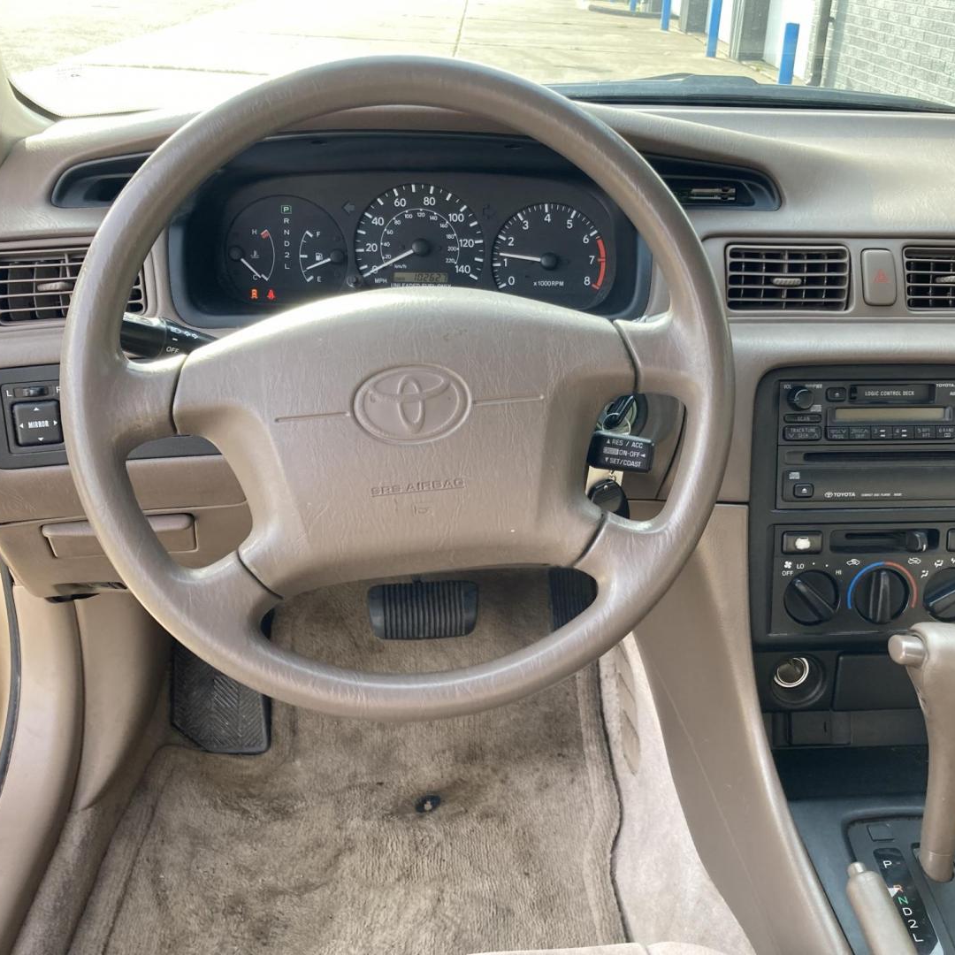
For my lab report, what is the width of the steering wheel, in millimeters?
About 392 millimeters.
What's the span of the instrument cluster along its longest direction, in millimeters?
About 340 millimeters.
What depth does the camera see the instrument cluster at, in millimeters?
About 1182 millimeters.
